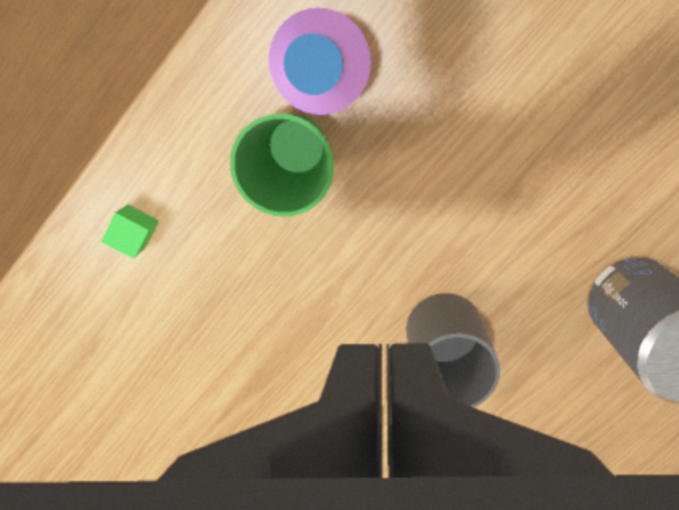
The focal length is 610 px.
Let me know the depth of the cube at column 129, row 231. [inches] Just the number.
18.7

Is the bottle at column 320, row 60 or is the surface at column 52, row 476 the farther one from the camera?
surface at column 52, row 476

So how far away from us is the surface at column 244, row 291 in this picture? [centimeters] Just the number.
51.5

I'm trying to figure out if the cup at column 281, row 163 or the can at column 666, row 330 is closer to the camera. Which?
can

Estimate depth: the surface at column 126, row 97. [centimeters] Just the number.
129.6

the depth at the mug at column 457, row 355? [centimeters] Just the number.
52.1

